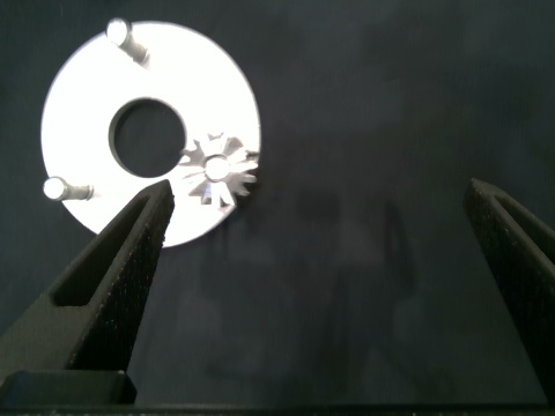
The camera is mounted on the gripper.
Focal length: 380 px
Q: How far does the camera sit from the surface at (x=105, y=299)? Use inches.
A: Its depth is about 3.1 inches.
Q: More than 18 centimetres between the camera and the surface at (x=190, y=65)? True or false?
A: true
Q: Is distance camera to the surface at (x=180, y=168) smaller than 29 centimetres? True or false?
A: true
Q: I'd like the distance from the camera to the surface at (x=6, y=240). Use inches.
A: 9.9 inches, roughly.
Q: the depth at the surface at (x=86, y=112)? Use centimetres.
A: Roughly 23.6 centimetres from the viewpoint.
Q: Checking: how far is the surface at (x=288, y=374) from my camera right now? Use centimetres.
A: About 24.1 centimetres.
